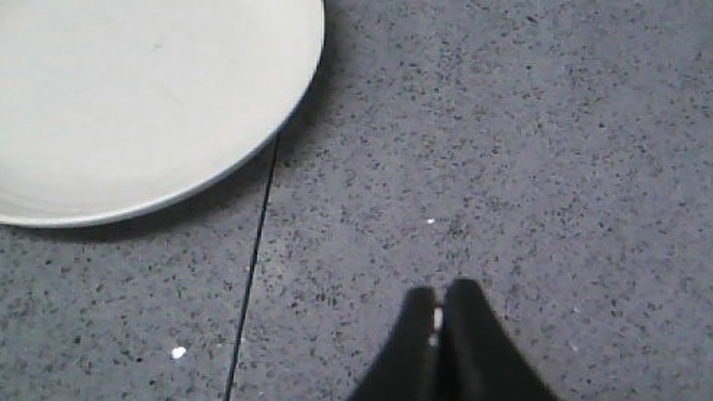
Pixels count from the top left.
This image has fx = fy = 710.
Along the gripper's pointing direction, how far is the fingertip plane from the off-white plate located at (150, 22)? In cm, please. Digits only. 26.5
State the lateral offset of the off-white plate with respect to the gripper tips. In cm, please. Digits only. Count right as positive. -15.1
